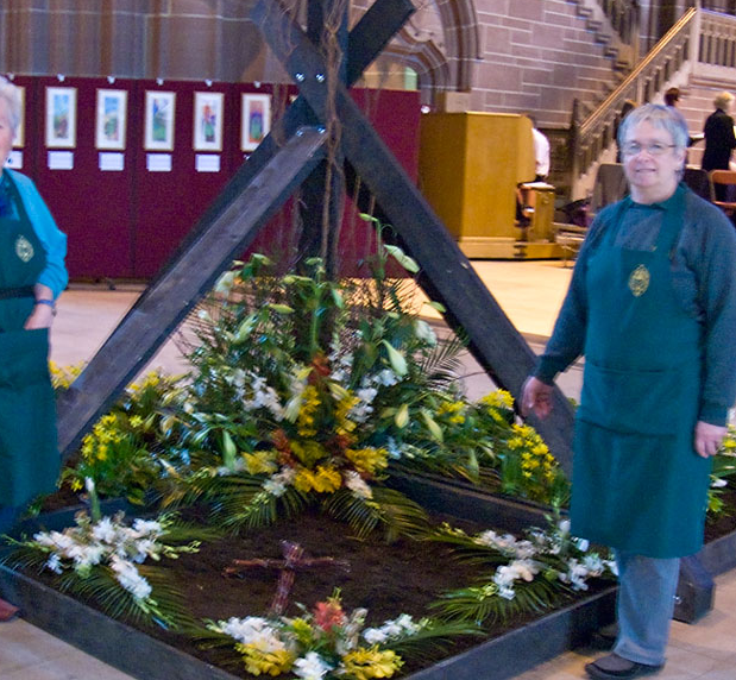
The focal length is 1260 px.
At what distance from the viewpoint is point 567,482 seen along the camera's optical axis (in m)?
4.36

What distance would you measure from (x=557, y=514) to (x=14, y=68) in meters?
8.73

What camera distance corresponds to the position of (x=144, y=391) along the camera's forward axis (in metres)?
5.10

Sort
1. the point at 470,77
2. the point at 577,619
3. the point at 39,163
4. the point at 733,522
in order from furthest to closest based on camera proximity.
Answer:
1. the point at 470,77
2. the point at 39,163
3. the point at 733,522
4. the point at 577,619

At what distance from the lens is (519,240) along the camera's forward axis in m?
14.5

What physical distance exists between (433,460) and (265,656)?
1.85 meters

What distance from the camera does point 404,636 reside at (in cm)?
318

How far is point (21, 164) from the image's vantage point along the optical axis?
1039 cm

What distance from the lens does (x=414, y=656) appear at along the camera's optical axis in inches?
125

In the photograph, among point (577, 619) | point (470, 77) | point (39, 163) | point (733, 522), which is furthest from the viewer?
point (470, 77)

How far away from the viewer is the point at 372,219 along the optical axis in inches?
177

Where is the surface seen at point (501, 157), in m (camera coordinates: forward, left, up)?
(14.25, -1.49, 2.05)

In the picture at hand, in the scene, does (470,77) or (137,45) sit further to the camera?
(470,77)

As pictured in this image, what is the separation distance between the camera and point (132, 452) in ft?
14.6

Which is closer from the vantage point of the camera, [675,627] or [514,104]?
[675,627]

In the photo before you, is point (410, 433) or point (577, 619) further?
point (410, 433)

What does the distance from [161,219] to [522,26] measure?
30.0ft

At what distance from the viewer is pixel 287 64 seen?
4.53 metres

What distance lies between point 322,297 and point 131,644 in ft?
5.77

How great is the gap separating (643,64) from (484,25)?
2.70 m

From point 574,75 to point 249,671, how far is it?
17.2 metres

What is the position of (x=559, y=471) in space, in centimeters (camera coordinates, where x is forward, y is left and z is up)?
(446, -67, -46)

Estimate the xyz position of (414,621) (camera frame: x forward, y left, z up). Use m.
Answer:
(3.45, -0.13, -0.77)
